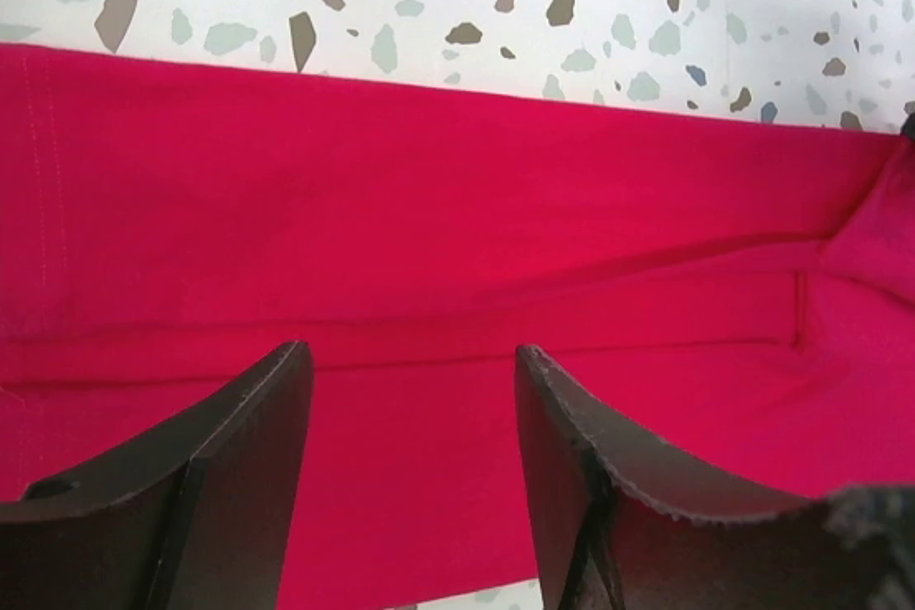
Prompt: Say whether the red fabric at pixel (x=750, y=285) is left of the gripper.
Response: no

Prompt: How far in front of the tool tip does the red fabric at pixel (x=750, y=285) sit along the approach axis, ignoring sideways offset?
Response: Close to 149 mm.

